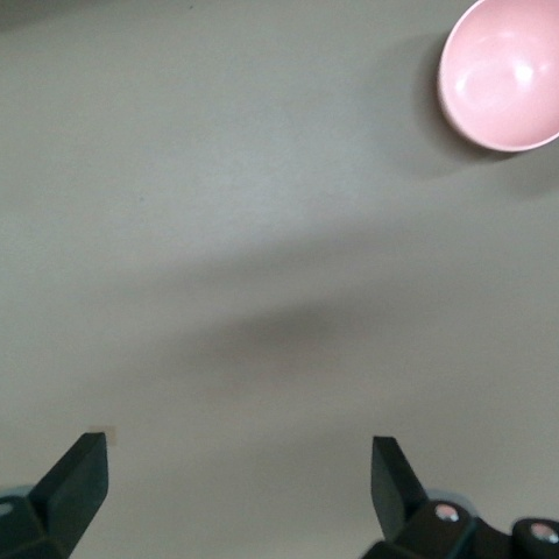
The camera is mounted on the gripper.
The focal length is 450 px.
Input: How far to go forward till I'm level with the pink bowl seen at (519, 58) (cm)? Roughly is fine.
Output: 28
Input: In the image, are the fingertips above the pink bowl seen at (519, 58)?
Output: no
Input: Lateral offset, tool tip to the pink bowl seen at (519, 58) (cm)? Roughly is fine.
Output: 24 right
